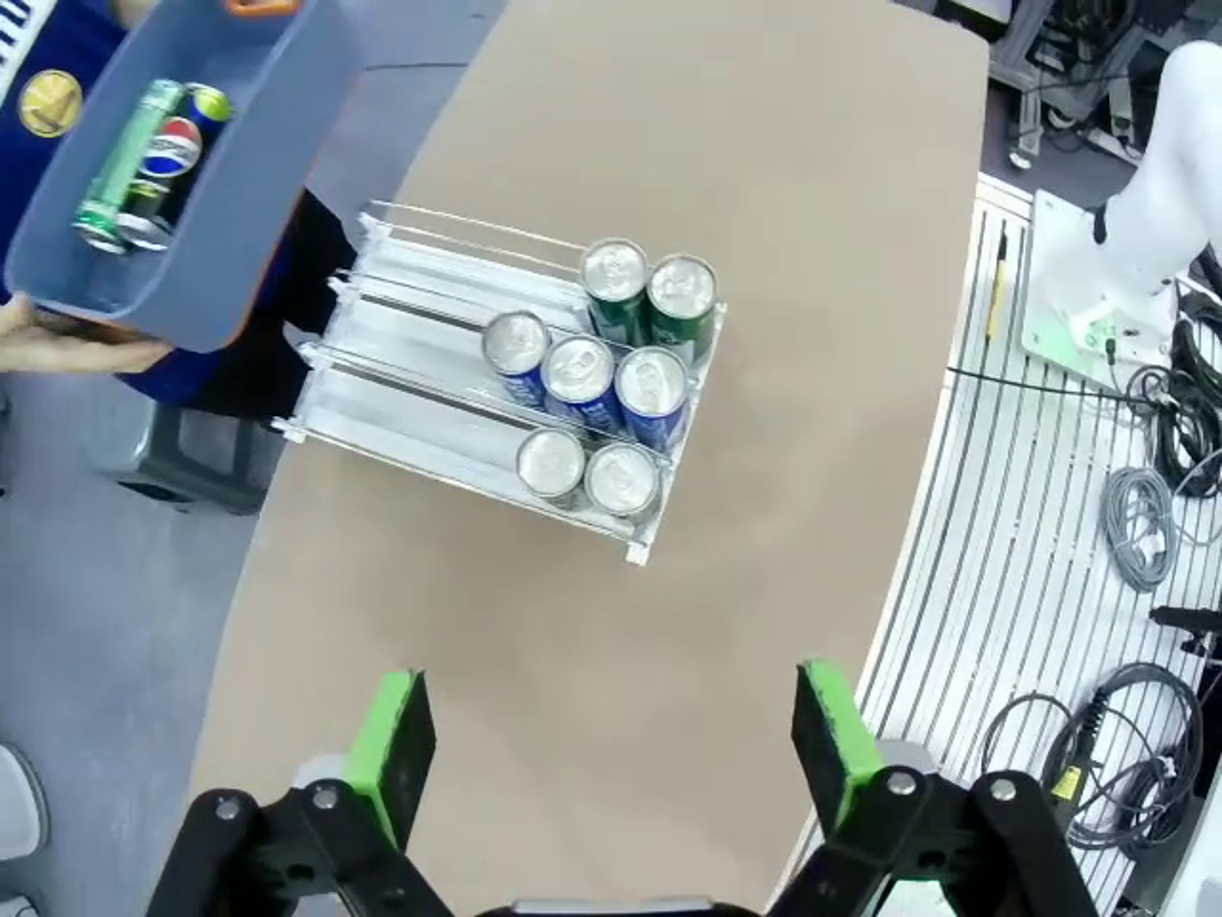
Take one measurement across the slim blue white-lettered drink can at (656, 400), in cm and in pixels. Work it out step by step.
Physical span ~ 4.8 cm
Edge pixels: (619, 400), (688, 400)
Span in pixels = 688 - 619 = 69 px
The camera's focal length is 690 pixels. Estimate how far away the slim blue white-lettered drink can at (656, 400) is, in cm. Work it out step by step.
Distance = focal length * physical span / span in pixels = 690 * 4.8 / 69 = 48.0 cm
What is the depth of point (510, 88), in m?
0.696
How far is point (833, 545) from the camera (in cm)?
59.0
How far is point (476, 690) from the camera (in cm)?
59.5
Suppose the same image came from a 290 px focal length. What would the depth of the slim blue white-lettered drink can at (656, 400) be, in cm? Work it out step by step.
Distance = focal length * physical span / span in pixels = 290 * 4.8 / 69 = 20.2 cm
